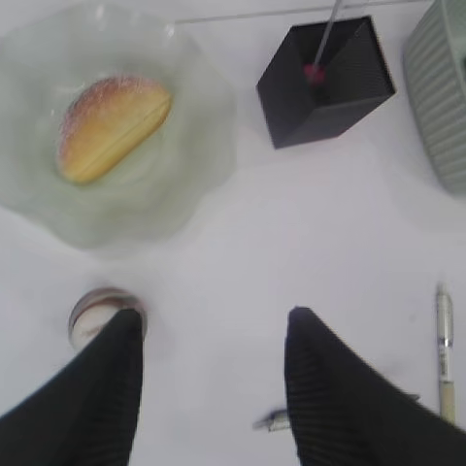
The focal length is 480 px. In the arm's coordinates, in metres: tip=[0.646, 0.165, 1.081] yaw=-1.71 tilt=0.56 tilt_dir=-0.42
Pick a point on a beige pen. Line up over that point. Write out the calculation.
Beige pen: at (444, 301)
Where the gripper would land: (149, 312)
Gap right in the image: about 0.283 m
Gap up in the image: about 0.011 m
Image right, in the arm's axes = (cos(yaw), sin(yaw)) = (cos(-1.71), sin(-1.71)) = (-0.139, -0.990)
Image up, in the arm's axes = (-sin(yaw), cos(yaw)) = (0.990, -0.139)
Move = gap right * image right + gap up * image up = 0.283 * (-0.139, -0.990) + 0.011 * (0.990, -0.139) = (-0.028, -0.282) m
Target = tip + move = (0.646, 0.165) + (-0.028, -0.282) = (0.618, -0.117) m
Length of the move = sqrt((-0.028)^2 + (-0.282)^2) = 0.283 m
Already lined up (within 0.02 m)? 0.283 >= 0.02, so no
